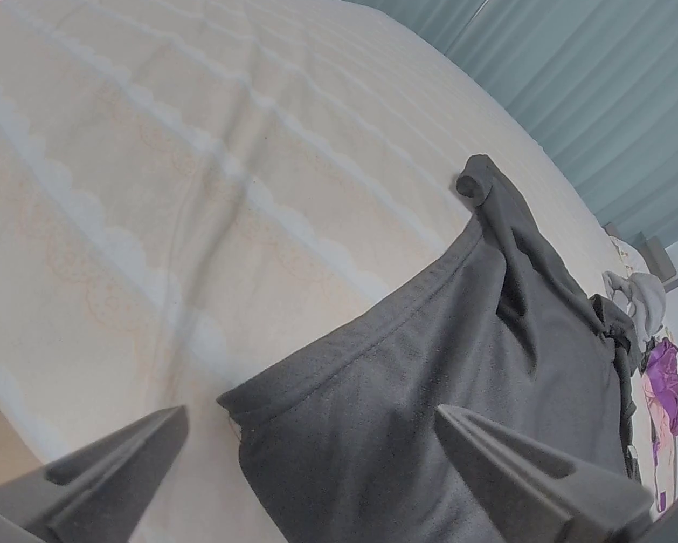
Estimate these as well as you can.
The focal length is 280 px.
Prompt: Is the point at (312, 526) further back in the scene than the point at (499, 408)?
Response: no

Prompt: Is the point at (237, 404) further back in the scene than the point at (469, 318)?
Response: no

Prompt: Is the point at (234, 181) further back in the scene than the point at (322, 516)?
Response: yes

Prompt: Depth reading at the point at (186, 203)?
Response: 118 mm

Prompt: How far is it from the point at (322, 516) over to the point at (186, 203)?
Response: 143 mm

